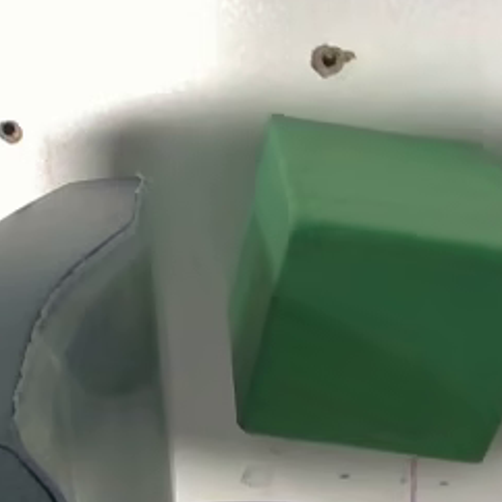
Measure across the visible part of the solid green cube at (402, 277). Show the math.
True size ~ 5.4 cm
Endpoints: (379, 451), (422, 136)
Size in pixels = sqrt((422 - 379)**2 + (451 - 136)**2) = 318 px
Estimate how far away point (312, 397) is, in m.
0.124
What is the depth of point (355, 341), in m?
0.119
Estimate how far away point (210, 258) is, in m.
0.159
